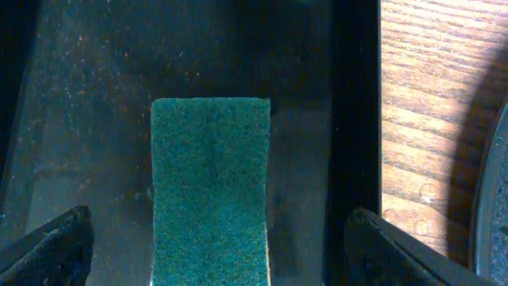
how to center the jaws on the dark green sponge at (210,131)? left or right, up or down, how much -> 0.4 centimeters to the left and 0.2 centimeters up
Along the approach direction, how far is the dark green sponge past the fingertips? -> roughly 5.4 centimeters
